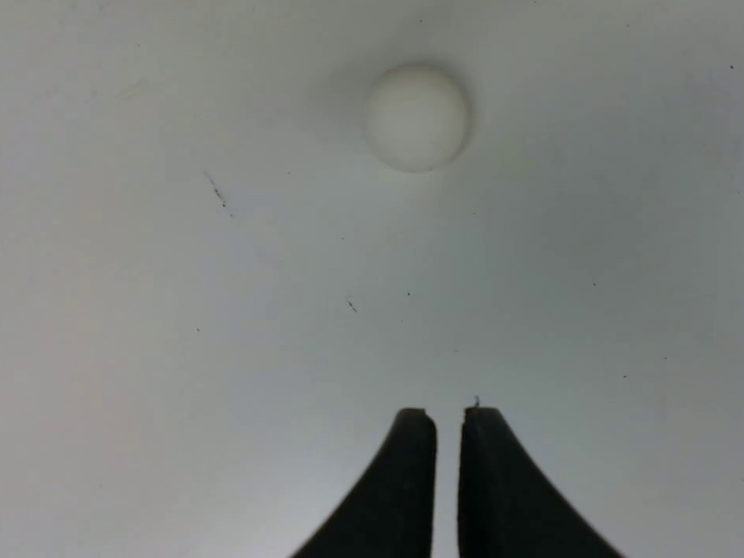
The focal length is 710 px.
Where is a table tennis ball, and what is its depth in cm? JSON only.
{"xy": [416, 106], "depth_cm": 28.3}
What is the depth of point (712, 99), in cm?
29.7
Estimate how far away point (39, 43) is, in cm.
29.7
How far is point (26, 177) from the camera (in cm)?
28.9
